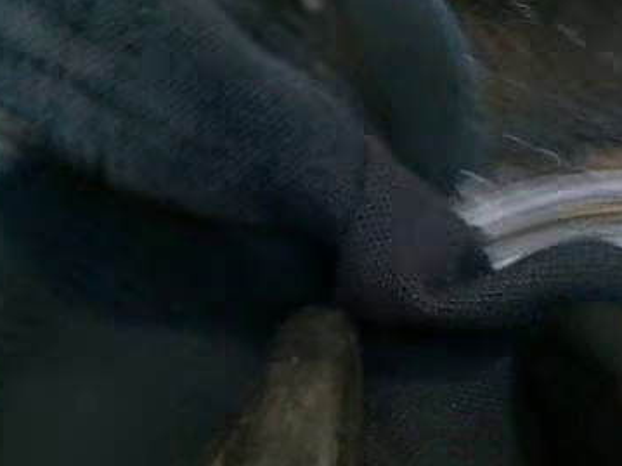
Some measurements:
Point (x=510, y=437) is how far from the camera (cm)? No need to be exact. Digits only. 9
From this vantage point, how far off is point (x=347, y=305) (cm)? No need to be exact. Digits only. 10
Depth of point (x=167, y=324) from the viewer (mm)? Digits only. 100
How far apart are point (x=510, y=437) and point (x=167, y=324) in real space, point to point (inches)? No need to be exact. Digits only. 2
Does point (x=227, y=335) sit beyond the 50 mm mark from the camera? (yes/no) yes
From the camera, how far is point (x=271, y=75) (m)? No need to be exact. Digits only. 0.09
